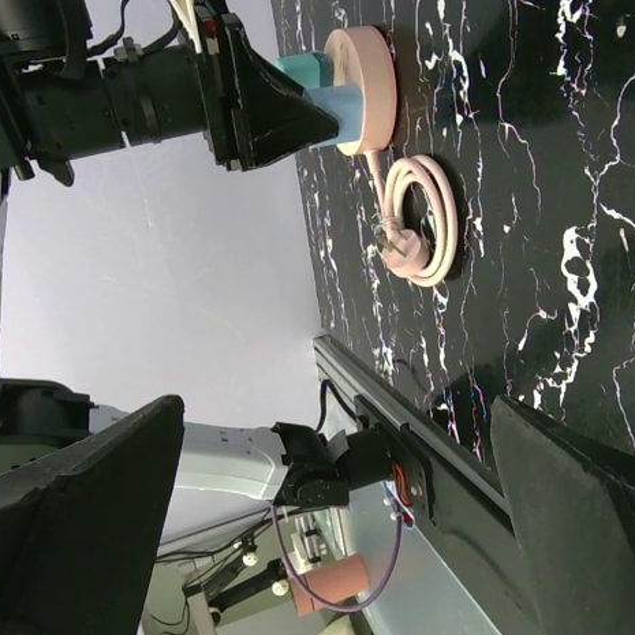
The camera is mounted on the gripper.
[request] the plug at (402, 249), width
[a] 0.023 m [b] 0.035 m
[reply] b
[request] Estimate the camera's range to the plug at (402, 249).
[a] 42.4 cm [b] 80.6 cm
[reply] a
